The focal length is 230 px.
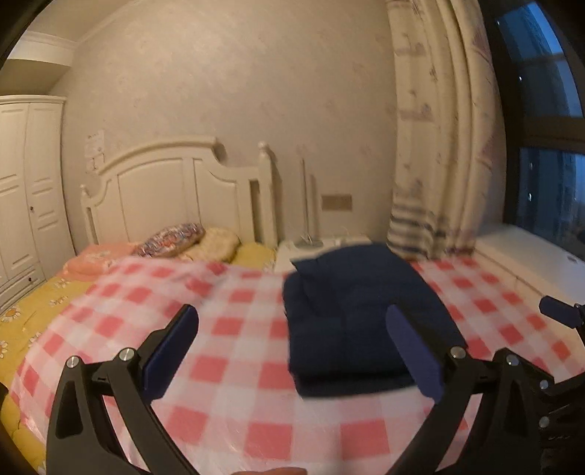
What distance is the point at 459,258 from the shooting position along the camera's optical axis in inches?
24.87

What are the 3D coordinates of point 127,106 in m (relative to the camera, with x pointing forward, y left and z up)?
(1.143, 1.221, 0.974)

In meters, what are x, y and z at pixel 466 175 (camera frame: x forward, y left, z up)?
(0.567, -0.572, 0.209)

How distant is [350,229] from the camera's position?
1390 mm

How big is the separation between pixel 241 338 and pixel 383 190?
4.029ft

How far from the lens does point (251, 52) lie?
1067 millimetres

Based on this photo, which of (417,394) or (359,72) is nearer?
(417,394)

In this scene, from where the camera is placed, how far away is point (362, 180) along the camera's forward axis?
1.302 metres

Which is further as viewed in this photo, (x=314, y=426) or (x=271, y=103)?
(x=271, y=103)

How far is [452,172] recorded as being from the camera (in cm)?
70.8

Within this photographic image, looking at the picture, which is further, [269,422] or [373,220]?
[373,220]

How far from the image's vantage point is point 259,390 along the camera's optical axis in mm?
286

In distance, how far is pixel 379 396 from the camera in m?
0.254

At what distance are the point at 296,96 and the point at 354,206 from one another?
29.84 inches

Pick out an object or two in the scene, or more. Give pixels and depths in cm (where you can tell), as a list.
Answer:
- yellow sheet (31,312)
- dark navy garment (352,315): 29.1 cm
- red-and-white checked cloth (234,330): 42.3 cm

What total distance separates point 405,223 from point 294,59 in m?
1.166

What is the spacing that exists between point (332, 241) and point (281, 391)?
107.6cm

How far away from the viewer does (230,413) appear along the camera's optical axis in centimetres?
24.3
